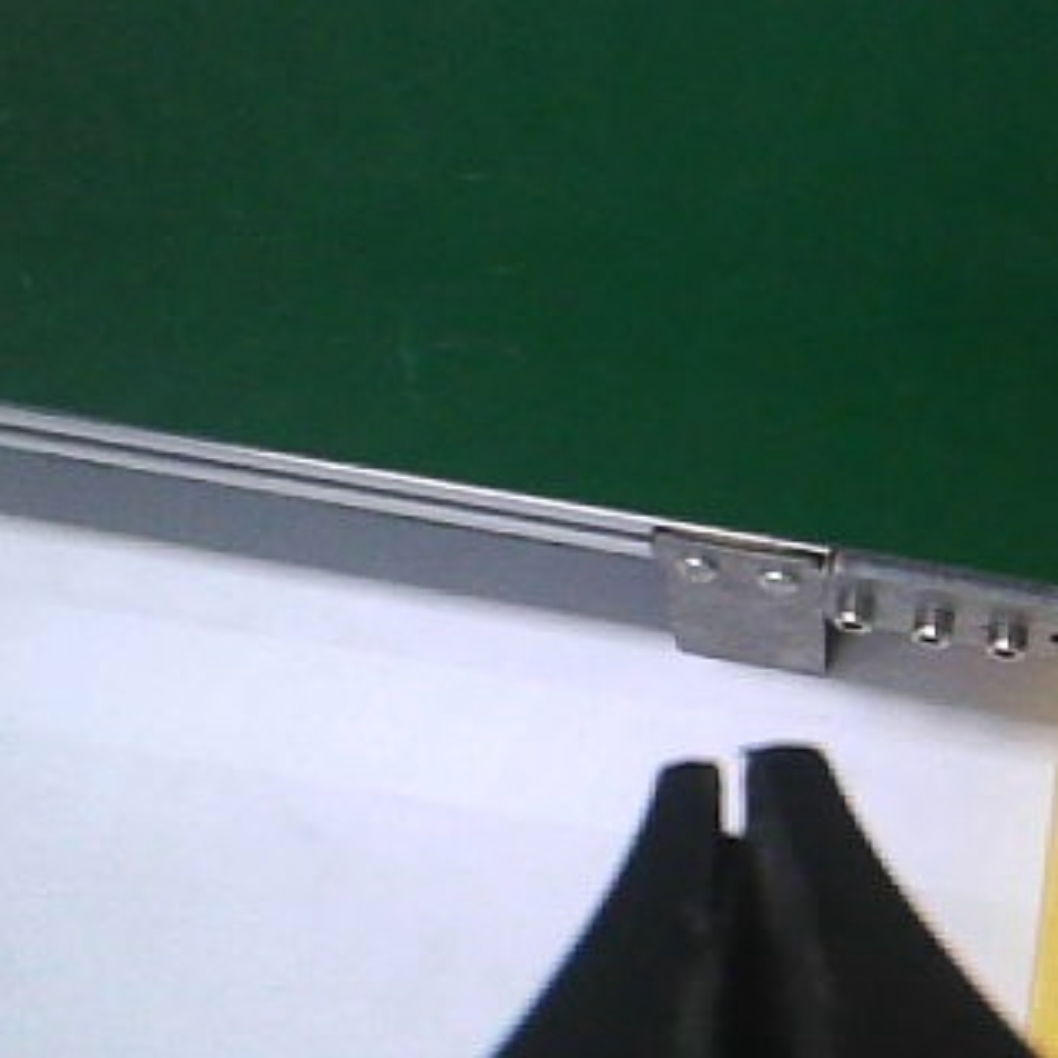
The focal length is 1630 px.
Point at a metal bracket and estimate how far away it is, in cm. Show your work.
Location: (743, 593)
Edges: (662, 587), (823, 611)
Apparent size = sqrt((823 - 662)**2 + (611 - 587)**2) = 163 px
True size ~ 3.3 cm
Distance = focal length * true size / apparent size = 1630 * 3.3 / 163 = 33.0 cm
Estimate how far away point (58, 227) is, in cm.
33.4
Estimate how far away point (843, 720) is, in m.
0.361
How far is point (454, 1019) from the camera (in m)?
0.338
